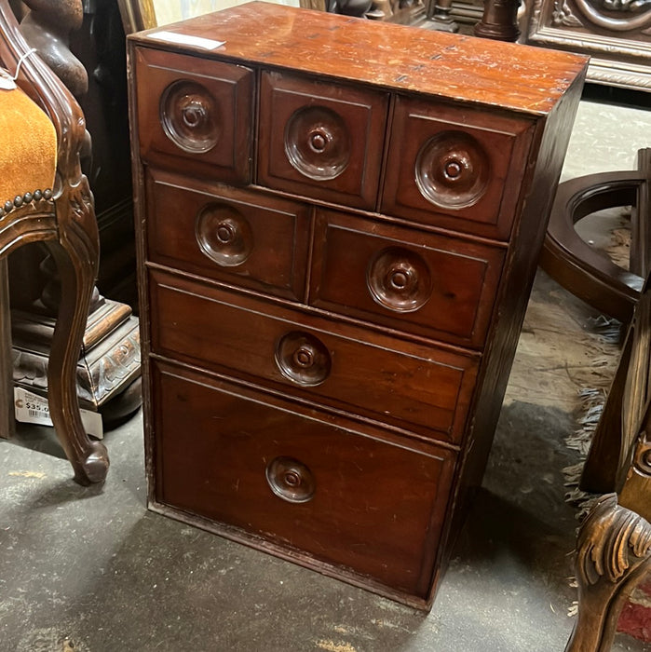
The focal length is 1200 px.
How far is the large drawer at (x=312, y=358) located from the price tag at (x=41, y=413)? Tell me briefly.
Close to 54 cm.

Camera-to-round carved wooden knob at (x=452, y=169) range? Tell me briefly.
About 128 cm from the camera.

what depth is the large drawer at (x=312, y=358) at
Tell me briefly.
Roughly 145 cm from the viewpoint.

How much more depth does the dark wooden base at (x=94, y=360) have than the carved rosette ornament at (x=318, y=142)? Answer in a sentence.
Depth difference is 44 cm.

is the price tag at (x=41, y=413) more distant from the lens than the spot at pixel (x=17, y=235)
yes

